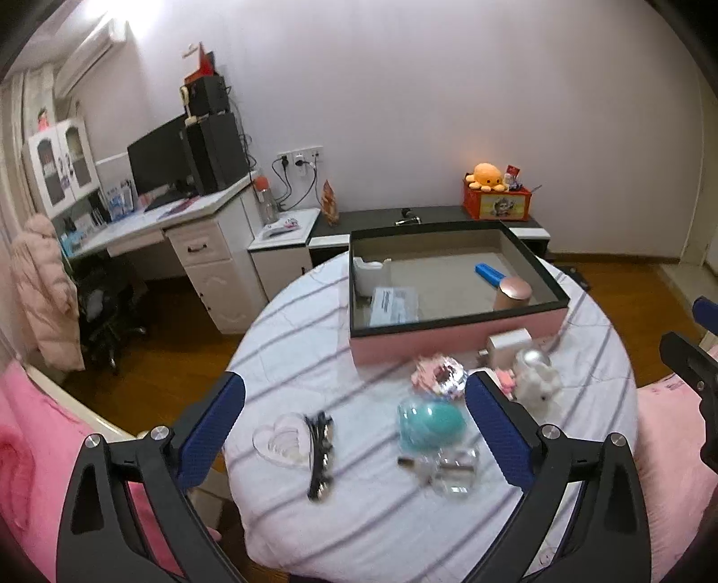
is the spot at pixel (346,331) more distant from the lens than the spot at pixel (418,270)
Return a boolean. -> False
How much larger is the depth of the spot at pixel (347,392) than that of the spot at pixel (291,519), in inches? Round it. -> About 4 in.
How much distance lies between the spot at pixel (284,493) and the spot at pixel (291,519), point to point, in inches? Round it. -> About 1 in.
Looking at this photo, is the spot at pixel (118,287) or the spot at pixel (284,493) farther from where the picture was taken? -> The spot at pixel (118,287).
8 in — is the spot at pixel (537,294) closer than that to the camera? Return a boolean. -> False
